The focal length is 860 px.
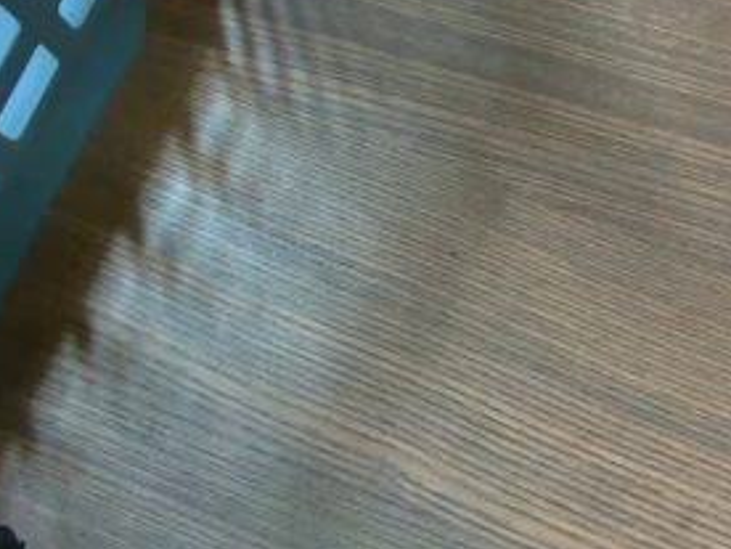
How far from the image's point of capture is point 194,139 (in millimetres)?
301

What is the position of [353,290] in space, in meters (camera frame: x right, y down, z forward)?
(-0.003, 0.005, 0.276)

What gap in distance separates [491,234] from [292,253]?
6.4cm

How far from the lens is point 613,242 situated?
262 mm

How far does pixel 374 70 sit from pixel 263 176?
52 millimetres

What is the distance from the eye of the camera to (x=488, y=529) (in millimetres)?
250

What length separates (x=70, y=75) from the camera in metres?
0.274

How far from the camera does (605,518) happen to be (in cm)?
24.4

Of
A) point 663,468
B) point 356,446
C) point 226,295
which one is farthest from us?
point 226,295

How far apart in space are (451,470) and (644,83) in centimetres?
13.8

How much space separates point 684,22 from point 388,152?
0.108 metres

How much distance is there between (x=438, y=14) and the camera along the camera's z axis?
0.962 feet

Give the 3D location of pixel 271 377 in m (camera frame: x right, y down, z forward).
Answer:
(-0.028, 0.032, 0.276)

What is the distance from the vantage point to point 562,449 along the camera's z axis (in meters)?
0.251

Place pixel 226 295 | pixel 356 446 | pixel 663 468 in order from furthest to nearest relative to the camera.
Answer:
pixel 226 295, pixel 356 446, pixel 663 468

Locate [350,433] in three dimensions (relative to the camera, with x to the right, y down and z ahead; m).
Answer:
(-0.004, 0.048, 0.266)

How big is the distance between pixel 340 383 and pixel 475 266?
5.5 centimetres

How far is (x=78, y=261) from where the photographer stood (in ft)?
0.983

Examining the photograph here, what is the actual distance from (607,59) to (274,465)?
168 millimetres

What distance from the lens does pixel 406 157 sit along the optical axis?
0.929ft

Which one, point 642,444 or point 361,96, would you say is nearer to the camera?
point 642,444

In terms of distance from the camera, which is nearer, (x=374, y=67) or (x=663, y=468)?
(x=663, y=468)

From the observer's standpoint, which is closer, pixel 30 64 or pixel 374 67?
pixel 30 64
